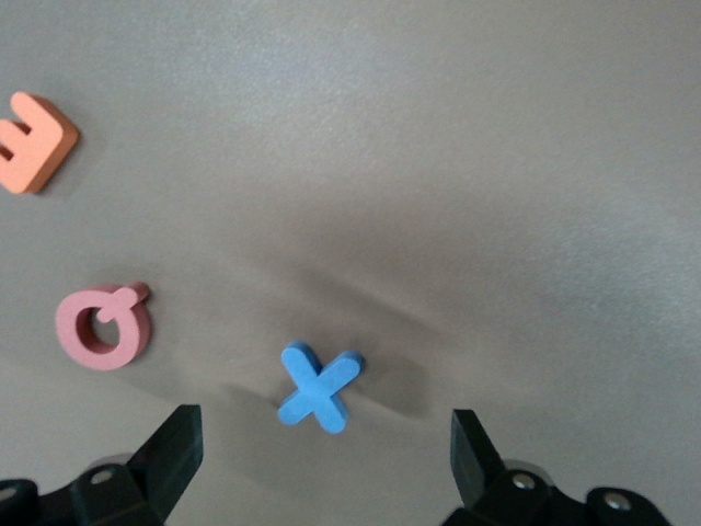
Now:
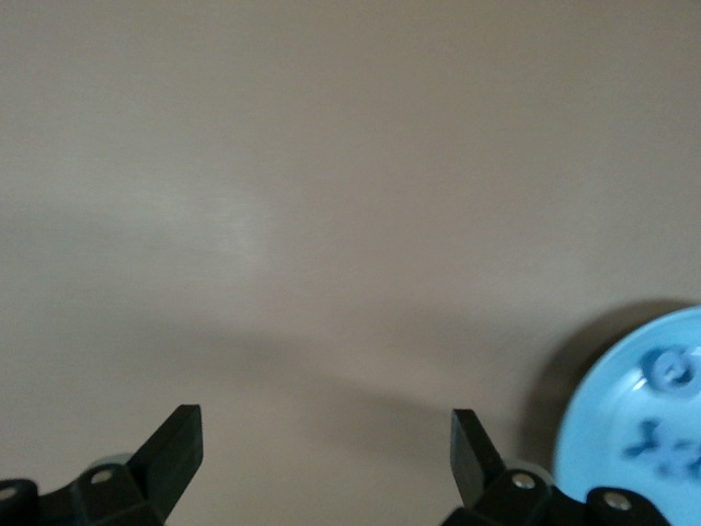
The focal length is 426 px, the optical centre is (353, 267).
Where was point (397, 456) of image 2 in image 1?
out of view
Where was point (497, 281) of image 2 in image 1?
out of view
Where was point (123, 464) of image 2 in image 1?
on the gripper
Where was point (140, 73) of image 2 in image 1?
out of view
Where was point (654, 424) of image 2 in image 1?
out of view
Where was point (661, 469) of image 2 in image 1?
out of view
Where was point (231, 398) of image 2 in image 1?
[633, 407]
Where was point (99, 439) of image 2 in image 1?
[393, 412]
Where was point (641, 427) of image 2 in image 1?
out of view
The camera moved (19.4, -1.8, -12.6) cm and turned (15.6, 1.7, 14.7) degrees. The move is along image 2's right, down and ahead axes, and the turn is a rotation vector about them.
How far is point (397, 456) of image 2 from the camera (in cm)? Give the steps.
In image 1: out of view, so can't triangulate
Estimated depth ≈ 26.9 cm
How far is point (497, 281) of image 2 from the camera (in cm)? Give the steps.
In image 1: out of view, so can't triangulate
Estimated depth ≈ 27.2 cm
